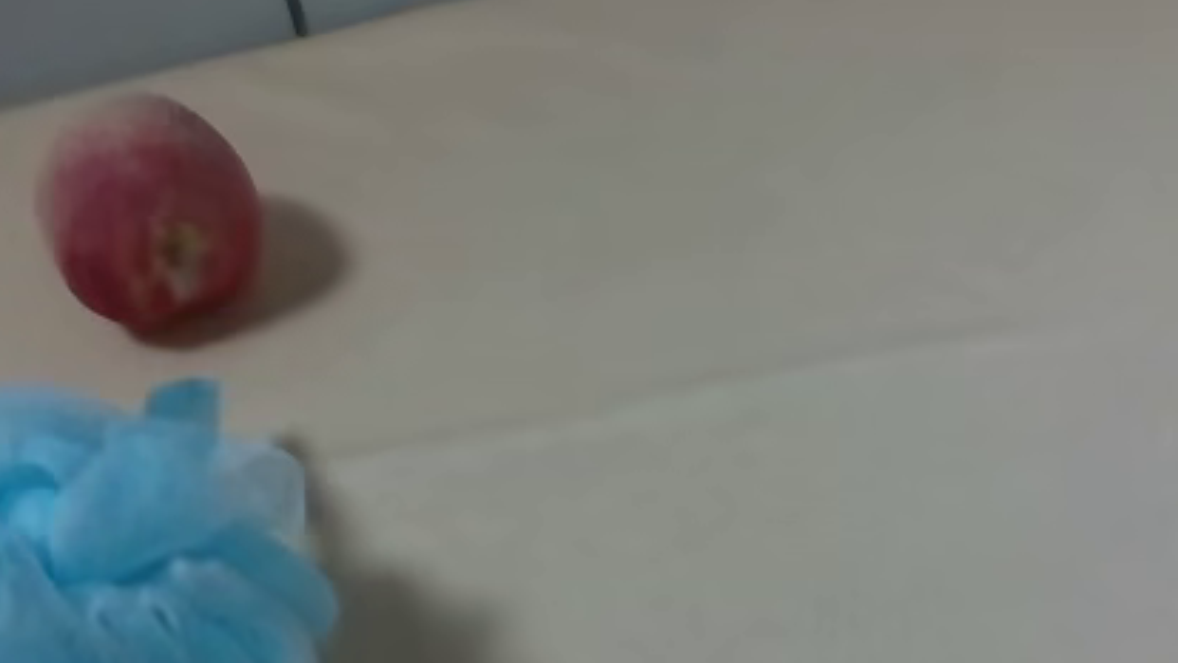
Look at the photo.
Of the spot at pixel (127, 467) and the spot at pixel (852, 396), the spot at pixel (852, 396) is lower.
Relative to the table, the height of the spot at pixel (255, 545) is 7 cm.
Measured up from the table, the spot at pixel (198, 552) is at 8 cm.
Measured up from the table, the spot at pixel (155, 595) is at 9 cm.
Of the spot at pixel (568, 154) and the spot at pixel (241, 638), the spot at pixel (241, 638) is higher.
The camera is 38 cm above the table.
